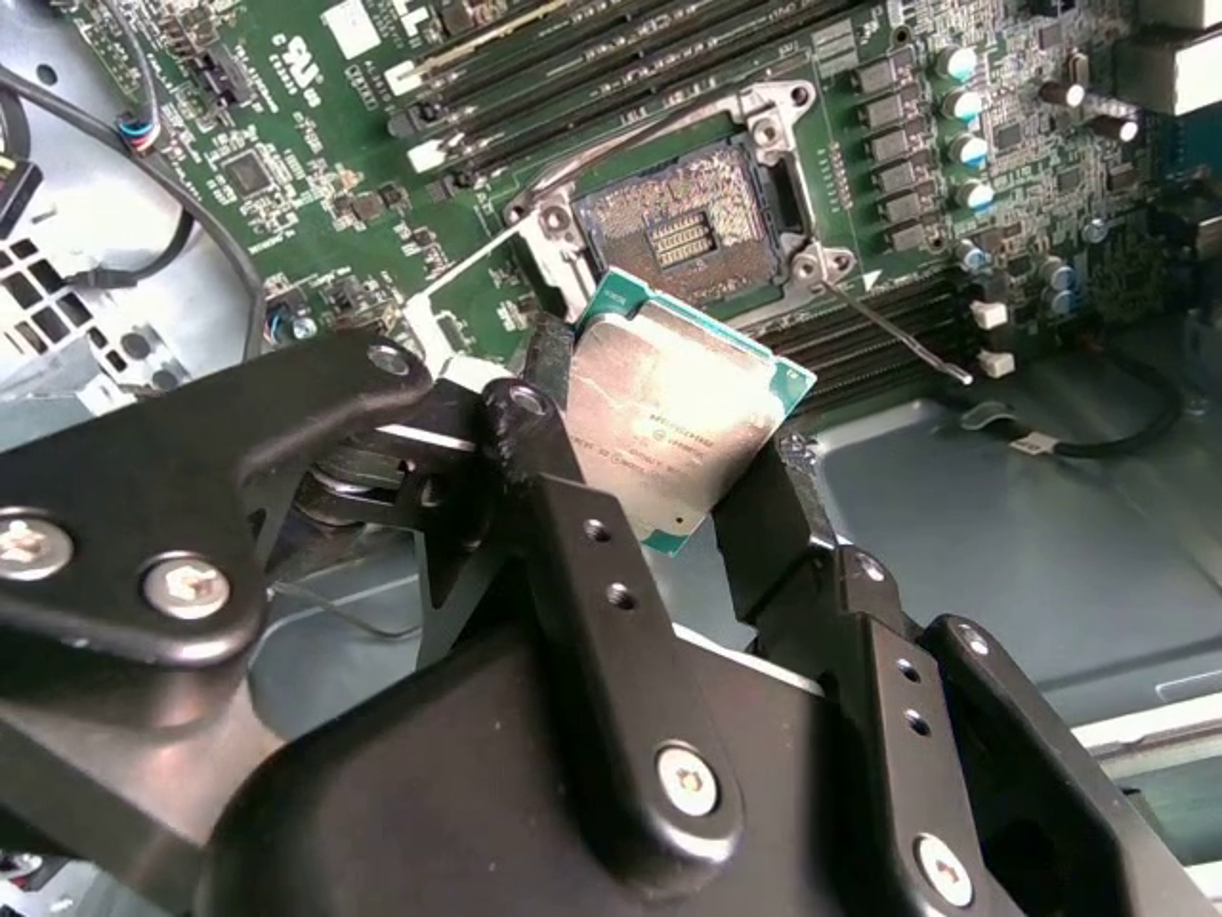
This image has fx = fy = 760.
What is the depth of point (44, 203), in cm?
25.4
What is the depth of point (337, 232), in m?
0.25
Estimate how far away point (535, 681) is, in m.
0.07
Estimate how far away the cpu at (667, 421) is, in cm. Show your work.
Real size ~ 3.8 cm
Edge pixels: (571, 363), (743, 467)
Apparent size = sqrt((743 - 571)**2 + (467 - 363)**2) = 201 px
Depth = focal length * real size / apparent size = 760 * 3.8 / 201 = 14.4 cm
